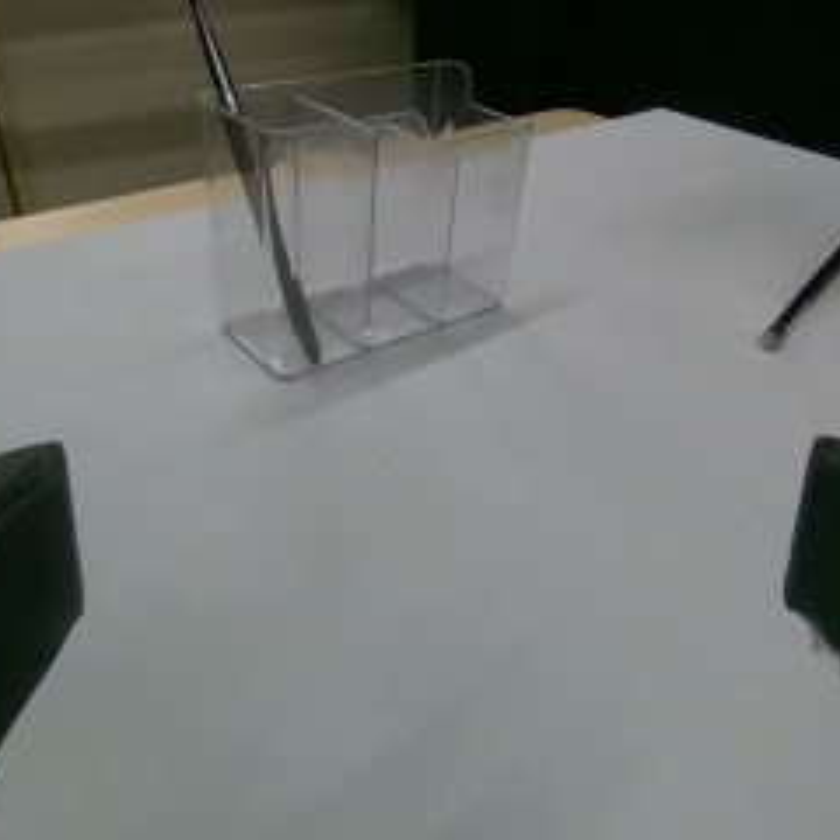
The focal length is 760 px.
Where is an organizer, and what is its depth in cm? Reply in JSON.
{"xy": [365, 166], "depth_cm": 27.7}
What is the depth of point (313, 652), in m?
0.207
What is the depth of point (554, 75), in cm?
142.7
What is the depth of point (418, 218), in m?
0.305
